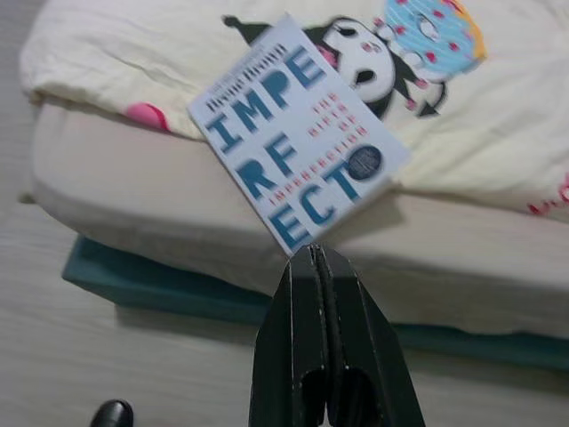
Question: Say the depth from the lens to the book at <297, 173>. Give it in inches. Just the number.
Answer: 13.7

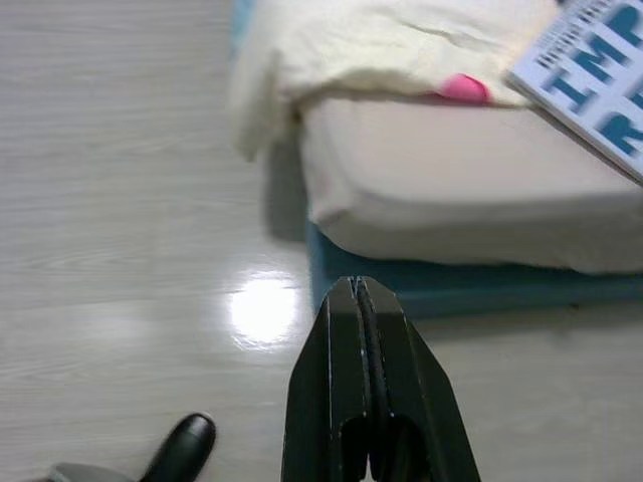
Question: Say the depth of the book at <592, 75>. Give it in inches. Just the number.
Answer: 13.8

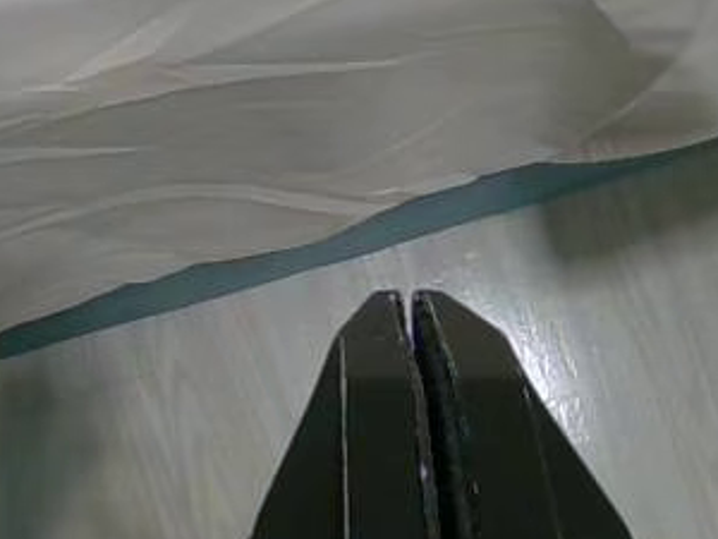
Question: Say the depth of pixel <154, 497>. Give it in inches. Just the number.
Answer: 25.7

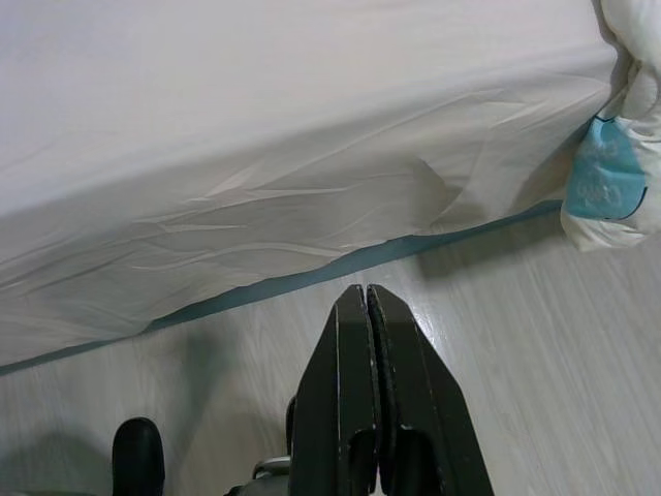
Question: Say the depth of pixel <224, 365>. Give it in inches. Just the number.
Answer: 25.6

